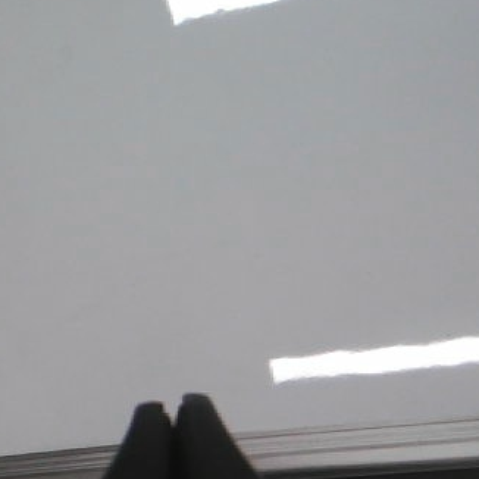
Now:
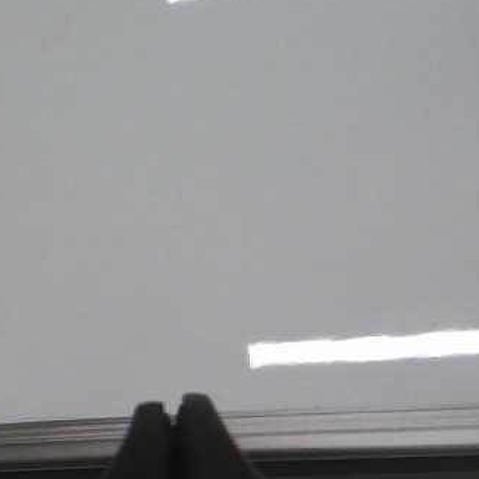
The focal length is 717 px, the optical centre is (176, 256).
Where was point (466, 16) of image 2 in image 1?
[466, 25]
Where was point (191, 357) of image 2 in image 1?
[208, 379]
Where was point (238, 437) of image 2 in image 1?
[259, 457]
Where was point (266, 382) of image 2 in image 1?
[287, 399]
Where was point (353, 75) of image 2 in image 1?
[355, 90]
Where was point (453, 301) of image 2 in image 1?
[469, 311]
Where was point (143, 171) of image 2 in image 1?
[152, 195]
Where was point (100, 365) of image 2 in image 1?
[118, 390]
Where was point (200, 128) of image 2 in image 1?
[206, 150]
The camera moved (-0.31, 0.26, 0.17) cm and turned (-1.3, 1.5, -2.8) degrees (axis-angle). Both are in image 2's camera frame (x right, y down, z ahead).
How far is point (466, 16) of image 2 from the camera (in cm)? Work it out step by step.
Match in image 1: (466, 25)
Lens distortion: small
With the camera's turn undone = (466, 25) rotated by (1.3, -1.5, 2.8) degrees = (458, 23)
Shift in x = 458 - 466 = -8 px, too small to triangulate
Estimated depth: about 32.9 cm
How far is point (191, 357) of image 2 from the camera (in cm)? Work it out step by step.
Match in image 1: (208, 379)
Lens distortion: small
With the camera's turn undone = (208, 379) rotated by (1.3, -1.5, 2.8) degrees = (184, 363)
Shift in x = 184 - 191 = -7 px, too small to triangulate
Estimated depth: about 32.5 cm
